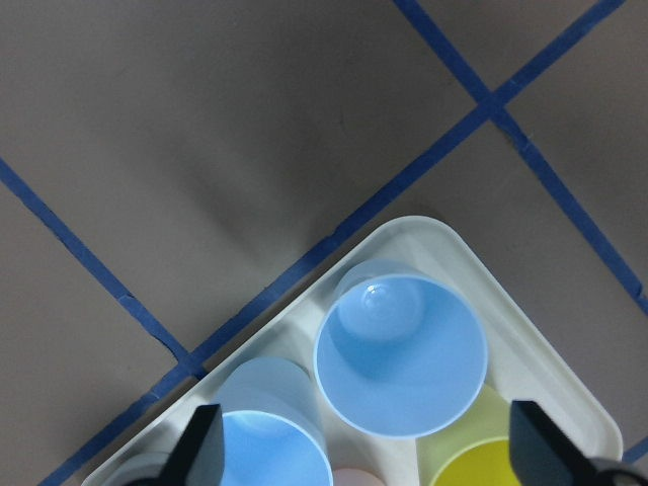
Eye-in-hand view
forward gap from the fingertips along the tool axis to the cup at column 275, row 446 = 10 centimeters
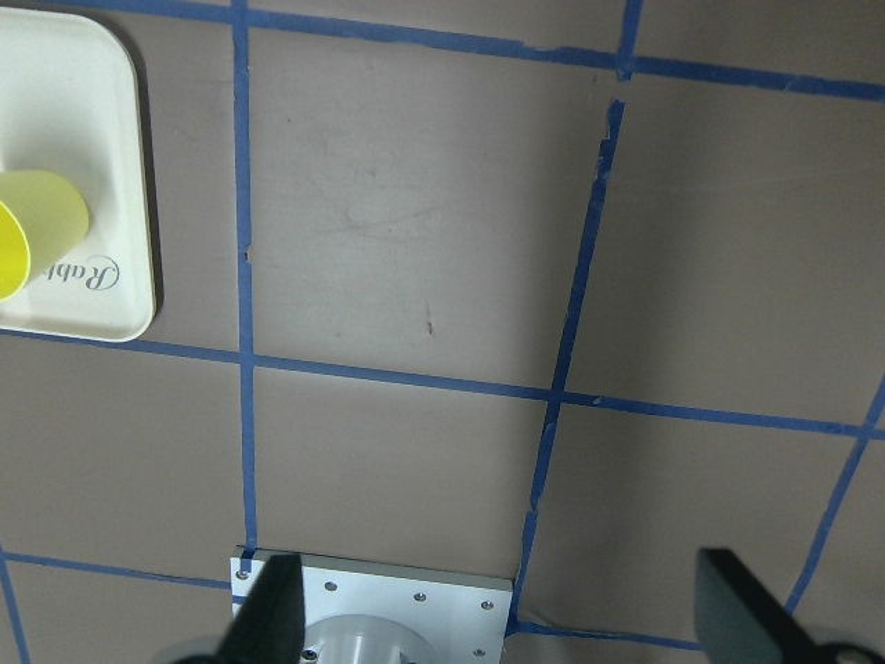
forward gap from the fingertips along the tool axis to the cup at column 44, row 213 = 25 centimeters
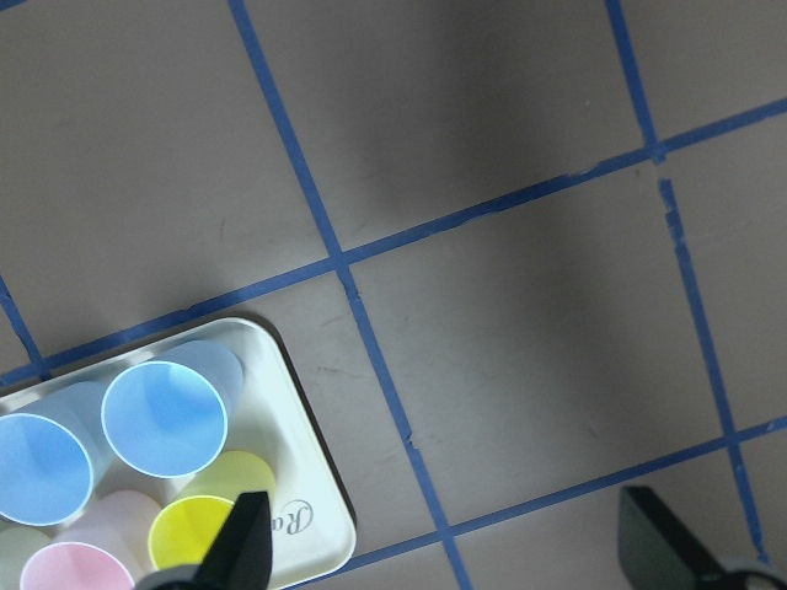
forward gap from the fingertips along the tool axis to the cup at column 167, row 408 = 24 centimeters
